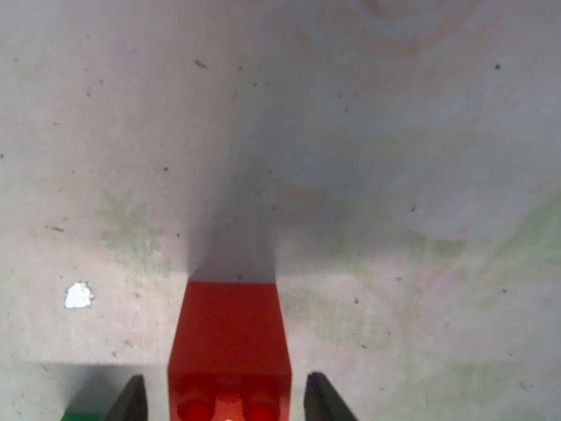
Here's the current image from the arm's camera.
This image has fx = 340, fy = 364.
From the small red brick at pixel (227, 336) to point (108, 98) it is 0.074m.
From where the picture was taken, the small red brick at pixel (227, 336) is about 0.095m away.
The Euclidean distance from point (182, 119) to point (67, 202) measures 0.048m.
The scene depth at point (356, 274) is 0.127m.
From the viewpoint of this photo, point (67, 202) is 0.104m away.
